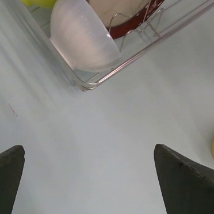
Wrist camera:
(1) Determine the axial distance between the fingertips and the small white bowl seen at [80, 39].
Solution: 16.2cm
